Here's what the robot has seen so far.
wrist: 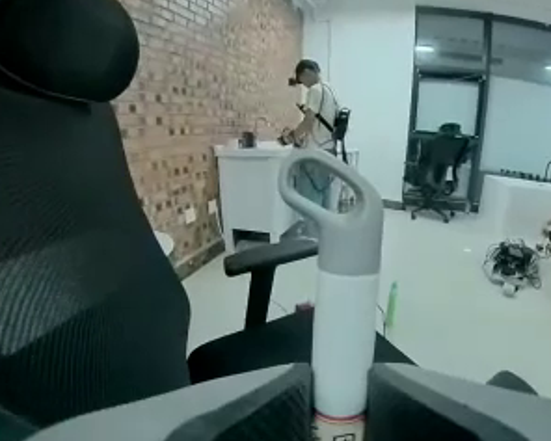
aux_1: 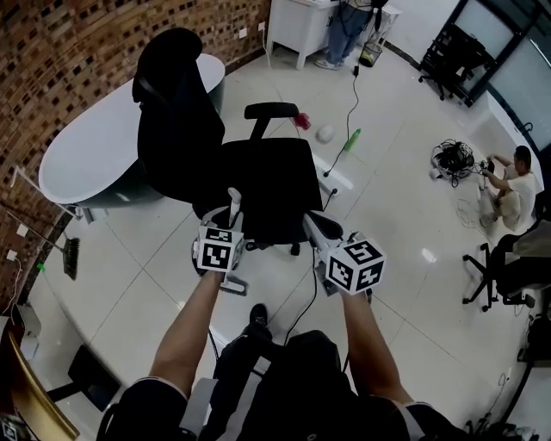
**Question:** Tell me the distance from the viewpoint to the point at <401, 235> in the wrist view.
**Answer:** 2.47 metres.

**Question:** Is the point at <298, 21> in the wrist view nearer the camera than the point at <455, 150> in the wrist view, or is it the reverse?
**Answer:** The point at <455, 150> in the wrist view.

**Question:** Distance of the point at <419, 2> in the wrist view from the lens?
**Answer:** 2.65 metres.

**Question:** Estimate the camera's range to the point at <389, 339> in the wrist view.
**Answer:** 1.18 metres.

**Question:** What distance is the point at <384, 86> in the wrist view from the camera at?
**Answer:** 3.01 metres.

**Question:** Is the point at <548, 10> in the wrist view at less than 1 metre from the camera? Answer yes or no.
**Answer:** No.

